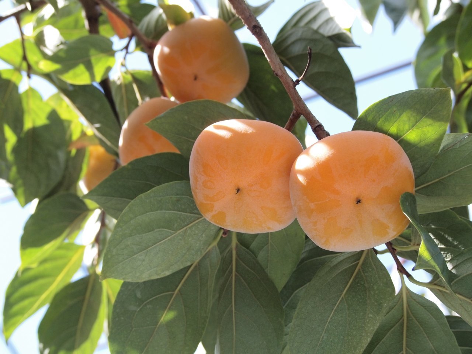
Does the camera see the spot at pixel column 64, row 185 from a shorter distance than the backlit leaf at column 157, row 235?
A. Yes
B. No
B. No

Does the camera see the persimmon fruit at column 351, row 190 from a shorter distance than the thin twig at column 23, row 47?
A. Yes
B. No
A. Yes

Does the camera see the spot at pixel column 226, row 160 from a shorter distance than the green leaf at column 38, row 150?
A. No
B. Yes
B. Yes

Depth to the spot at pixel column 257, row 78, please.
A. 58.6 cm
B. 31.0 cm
A. 58.6 cm

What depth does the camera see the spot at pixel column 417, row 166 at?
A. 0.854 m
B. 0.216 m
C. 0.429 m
C. 0.429 m

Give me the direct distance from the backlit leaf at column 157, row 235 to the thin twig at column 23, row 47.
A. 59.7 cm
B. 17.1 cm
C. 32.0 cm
C. 32.0 cm

